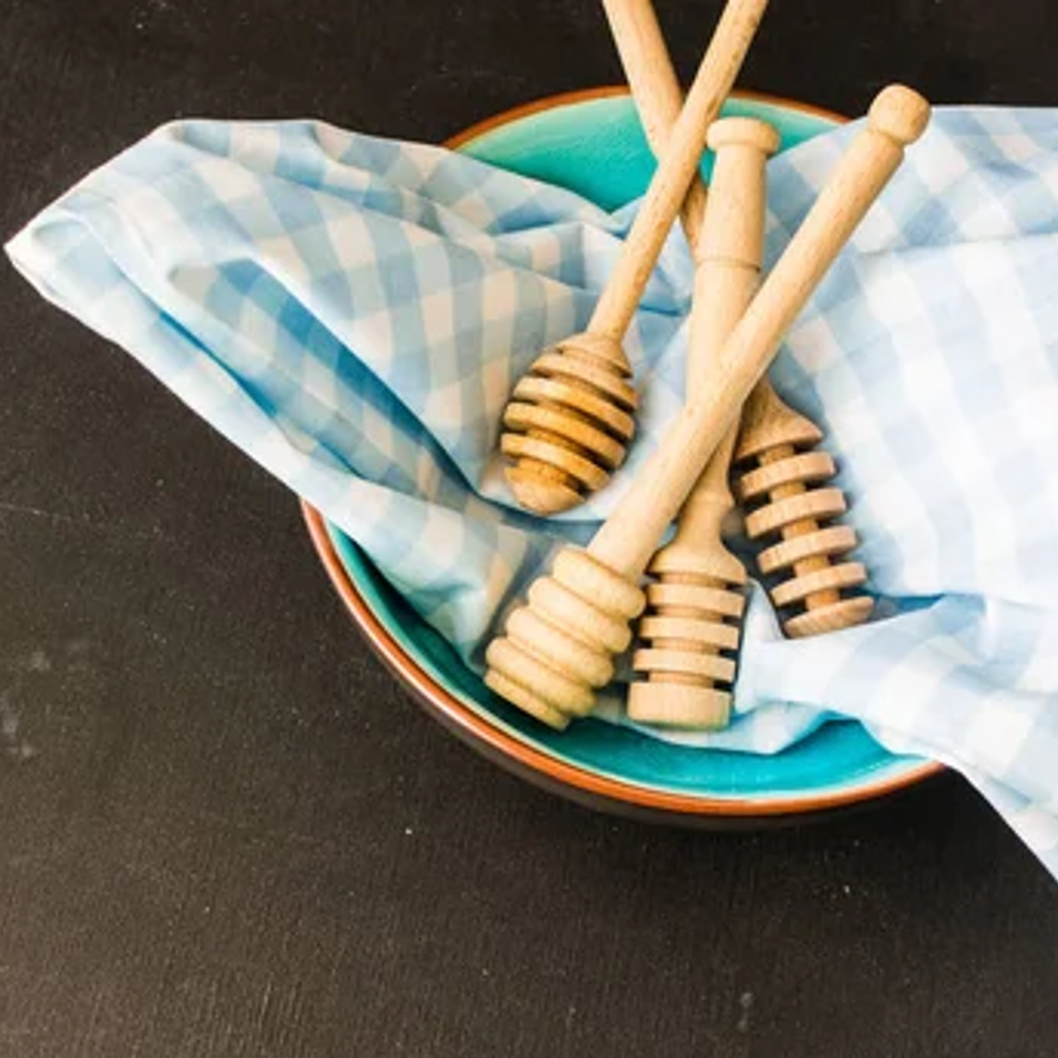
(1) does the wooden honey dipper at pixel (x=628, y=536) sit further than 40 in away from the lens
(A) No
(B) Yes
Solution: (A) No
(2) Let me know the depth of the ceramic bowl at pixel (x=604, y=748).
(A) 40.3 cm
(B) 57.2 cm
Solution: (B) 57.2 cm
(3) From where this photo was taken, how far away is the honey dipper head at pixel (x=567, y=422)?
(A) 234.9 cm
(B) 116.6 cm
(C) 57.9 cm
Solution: (C) 57.9 cm
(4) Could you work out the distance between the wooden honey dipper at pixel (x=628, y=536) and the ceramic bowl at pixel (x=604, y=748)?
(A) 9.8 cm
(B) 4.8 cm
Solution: (B) 4.8 cm
